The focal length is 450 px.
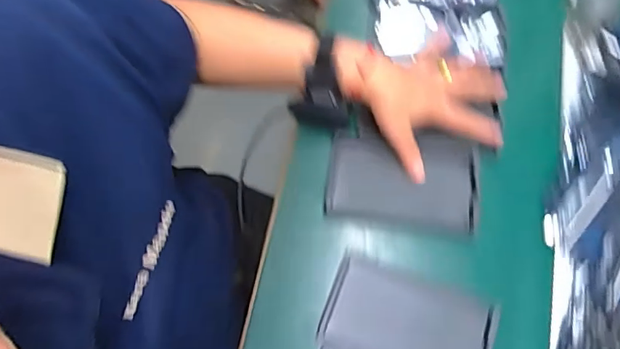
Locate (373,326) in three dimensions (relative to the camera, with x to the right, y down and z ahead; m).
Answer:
(0.064, 0.153, 0.457)

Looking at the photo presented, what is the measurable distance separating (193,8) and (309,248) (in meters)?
0.267

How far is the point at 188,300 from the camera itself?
348 millimetres

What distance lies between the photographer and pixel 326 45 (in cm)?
45.0

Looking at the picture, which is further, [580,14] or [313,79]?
[580,14]

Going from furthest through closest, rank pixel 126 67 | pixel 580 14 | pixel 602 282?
pixel 580 14 → pixel 602 282 → pixel 126 67

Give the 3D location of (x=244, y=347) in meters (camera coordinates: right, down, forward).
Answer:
(-0.065, 0.174, 0.456)

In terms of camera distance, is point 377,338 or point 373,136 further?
point 373,136

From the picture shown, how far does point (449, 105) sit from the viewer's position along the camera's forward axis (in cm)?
49.0

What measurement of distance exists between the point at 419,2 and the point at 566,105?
21.0cm

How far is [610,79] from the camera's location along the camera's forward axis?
0.511 metres

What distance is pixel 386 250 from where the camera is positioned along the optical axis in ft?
1.553

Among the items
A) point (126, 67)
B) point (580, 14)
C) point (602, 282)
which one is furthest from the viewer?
point (580, 14)

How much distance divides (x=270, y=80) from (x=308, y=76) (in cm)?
4.3

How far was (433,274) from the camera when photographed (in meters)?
0.462

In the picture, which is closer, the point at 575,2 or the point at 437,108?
the point at 437,108

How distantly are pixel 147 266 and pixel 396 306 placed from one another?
0.880 feet

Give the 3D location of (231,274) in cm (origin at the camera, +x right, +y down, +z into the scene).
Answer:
(-8.8, 11.1, 50.6)

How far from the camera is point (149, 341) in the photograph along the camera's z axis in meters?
0.295

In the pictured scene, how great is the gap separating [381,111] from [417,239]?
13.9cm

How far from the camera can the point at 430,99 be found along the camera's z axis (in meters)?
0.485

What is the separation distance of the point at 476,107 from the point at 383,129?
0.107 m

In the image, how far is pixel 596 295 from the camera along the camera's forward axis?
43.7 cm
